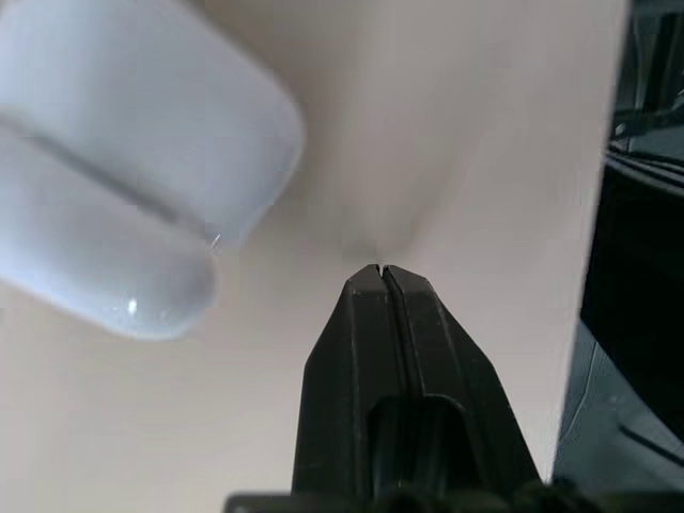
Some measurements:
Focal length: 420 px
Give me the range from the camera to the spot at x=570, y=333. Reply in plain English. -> The scene depth at the spot at x=570, y=333 is 12.8cm.
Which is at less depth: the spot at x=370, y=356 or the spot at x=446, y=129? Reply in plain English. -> Checking the spot at x=370, y=356 against the spot at x=446, y=129, the one with less depth is the spot at x=370, y=356.
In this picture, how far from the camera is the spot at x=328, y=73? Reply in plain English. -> The range from the camera to the spot at x=328, y=73 is 8.1cm.
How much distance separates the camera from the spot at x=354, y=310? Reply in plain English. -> From where the picture was taken, the spot at x=354, y=310 is about 7.3cm away.
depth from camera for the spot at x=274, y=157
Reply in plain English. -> Relative to the camera, the spot at x=274, y=157 sits at a depth of 8.5cm.
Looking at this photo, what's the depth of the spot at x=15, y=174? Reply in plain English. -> From where the picture was taken, the spot at x=15, y=174 is about 7.8cm away.
